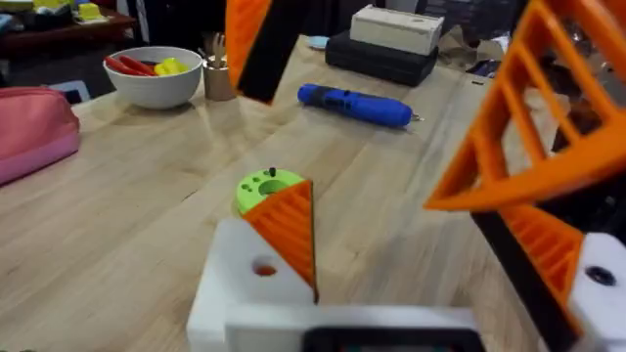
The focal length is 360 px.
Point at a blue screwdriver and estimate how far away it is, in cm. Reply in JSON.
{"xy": [379, 110], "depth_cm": 59.7}
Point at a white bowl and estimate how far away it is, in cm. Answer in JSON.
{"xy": [161, 92], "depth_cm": 55.6}
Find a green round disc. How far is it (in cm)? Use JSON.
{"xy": [259, 185], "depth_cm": 42.5}
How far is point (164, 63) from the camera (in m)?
0.606
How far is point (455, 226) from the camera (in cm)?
42.6
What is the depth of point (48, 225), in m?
0.376
